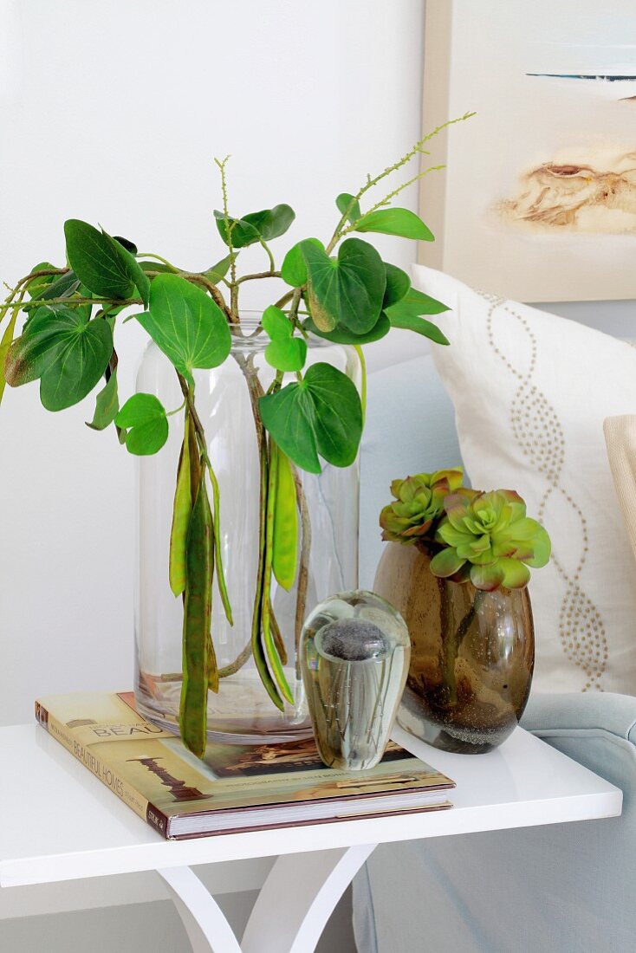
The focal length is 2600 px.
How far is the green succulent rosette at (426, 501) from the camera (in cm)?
226.6
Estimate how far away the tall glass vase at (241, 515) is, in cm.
224.4
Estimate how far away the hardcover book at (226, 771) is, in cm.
213.0
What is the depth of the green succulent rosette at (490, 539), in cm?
219.9
